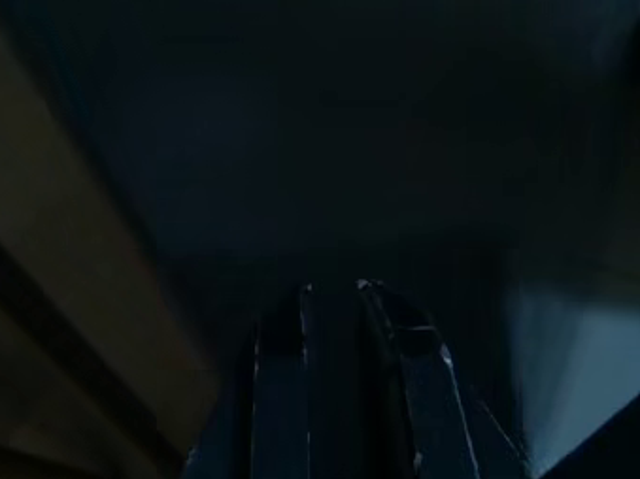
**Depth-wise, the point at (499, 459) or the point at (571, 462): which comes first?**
point at (499, 459)

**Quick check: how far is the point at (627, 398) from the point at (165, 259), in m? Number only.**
0.757

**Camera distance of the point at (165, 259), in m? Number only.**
0.126

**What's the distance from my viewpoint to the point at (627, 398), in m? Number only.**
0.785

